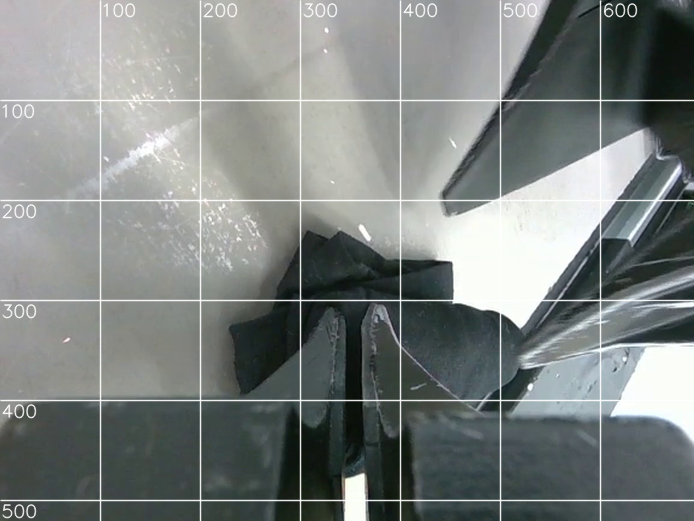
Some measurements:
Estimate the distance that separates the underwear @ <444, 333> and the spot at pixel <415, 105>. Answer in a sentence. It's about 9.1 centimetres.
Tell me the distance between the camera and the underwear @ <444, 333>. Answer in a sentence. It's about 16.3 centimetres away.
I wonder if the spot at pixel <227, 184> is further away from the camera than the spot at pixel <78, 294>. Yes.
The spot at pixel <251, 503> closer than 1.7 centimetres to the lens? No.
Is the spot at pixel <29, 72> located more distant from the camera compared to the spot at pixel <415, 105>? No.
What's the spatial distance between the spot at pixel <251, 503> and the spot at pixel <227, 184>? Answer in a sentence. That's roughly 12.1 centimetres.
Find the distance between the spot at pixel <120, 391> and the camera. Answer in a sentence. It's roughly 13.1 centimetres from the lens.
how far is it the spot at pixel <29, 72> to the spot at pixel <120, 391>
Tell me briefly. Around 8.4 centimetres.
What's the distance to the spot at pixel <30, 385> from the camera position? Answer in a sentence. It's roughly 11.7 centimetres from the lens.
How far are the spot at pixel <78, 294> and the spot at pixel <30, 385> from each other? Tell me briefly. Around 2.5 centimetres, point to point.
